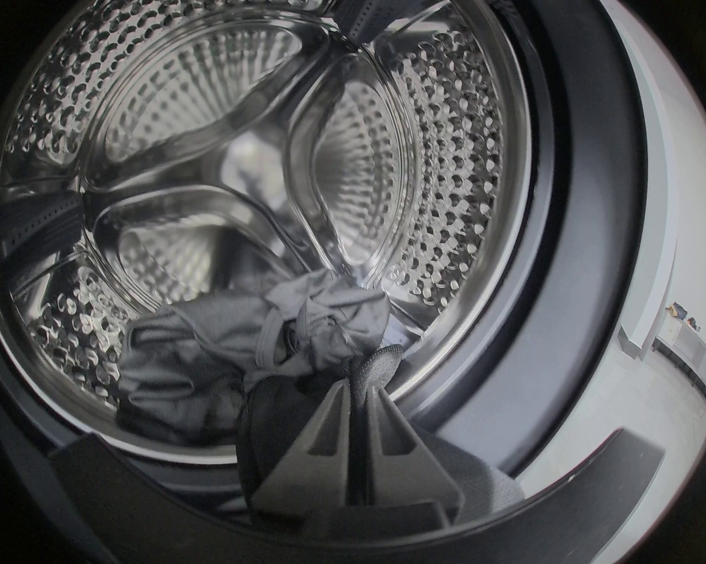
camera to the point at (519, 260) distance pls 9 centimetres
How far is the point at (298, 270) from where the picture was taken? 27 centimetres
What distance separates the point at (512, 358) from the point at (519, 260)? 6 centimetres
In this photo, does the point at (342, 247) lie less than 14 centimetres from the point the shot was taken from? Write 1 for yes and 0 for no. 0
